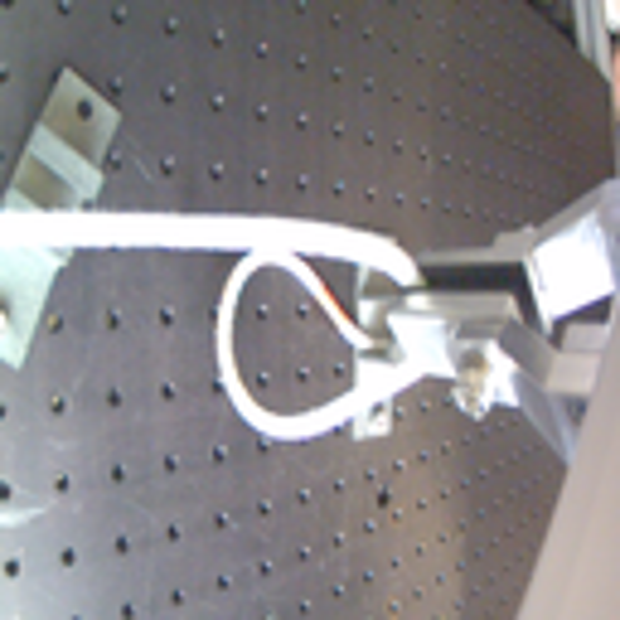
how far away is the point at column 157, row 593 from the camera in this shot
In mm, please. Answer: Maybe 213 millimetres.
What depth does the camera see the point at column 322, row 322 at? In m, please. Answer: Approximately 0.269 metres.
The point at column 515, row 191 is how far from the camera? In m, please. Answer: 0.393 metres, roughly.
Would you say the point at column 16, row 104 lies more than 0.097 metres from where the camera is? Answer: yes
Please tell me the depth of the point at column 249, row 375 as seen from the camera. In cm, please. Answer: The camera is 24.2 centimetres from the point at column 249, row 375.
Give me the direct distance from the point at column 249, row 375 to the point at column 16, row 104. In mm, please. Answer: About 139 millimetres.
